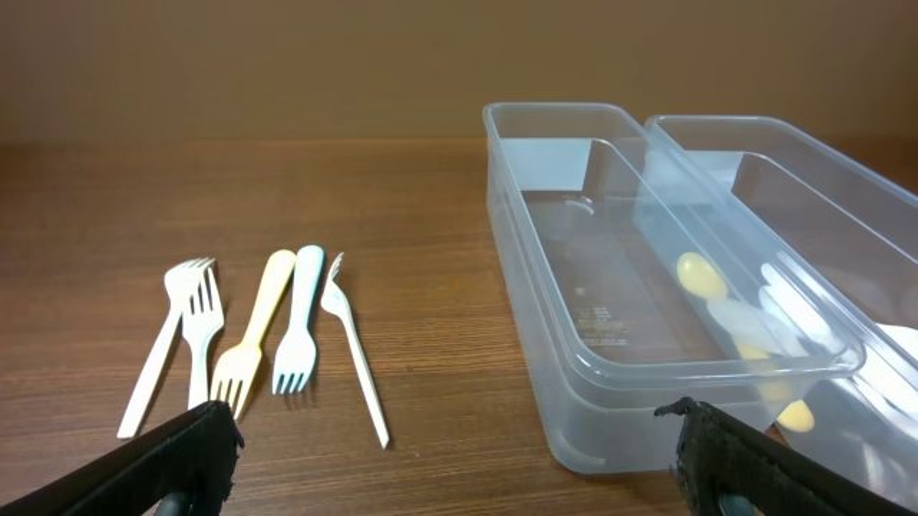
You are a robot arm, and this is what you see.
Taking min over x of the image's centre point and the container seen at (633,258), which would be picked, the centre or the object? The centre.
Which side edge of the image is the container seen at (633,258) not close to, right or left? Left.
